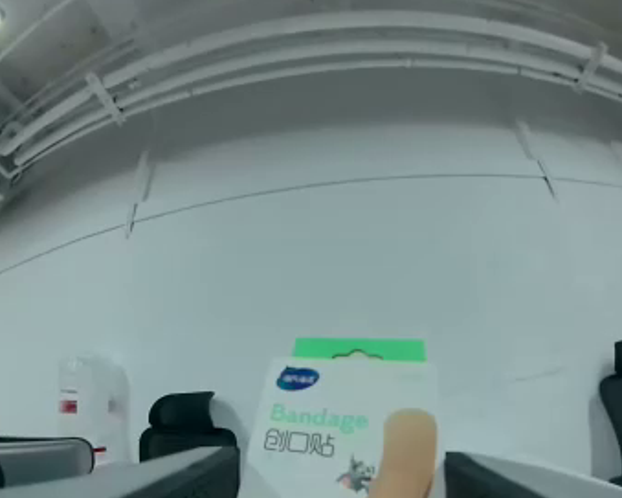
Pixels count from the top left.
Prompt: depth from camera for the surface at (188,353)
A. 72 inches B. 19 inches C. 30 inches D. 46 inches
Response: D.

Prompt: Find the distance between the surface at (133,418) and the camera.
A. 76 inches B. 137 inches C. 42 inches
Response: C.

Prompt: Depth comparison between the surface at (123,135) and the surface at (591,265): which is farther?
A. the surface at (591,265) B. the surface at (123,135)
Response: B.

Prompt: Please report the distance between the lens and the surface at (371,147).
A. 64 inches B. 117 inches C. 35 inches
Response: A.

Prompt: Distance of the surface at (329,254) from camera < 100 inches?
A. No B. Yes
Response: B.

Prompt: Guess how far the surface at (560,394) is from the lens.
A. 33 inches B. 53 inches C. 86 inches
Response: A.

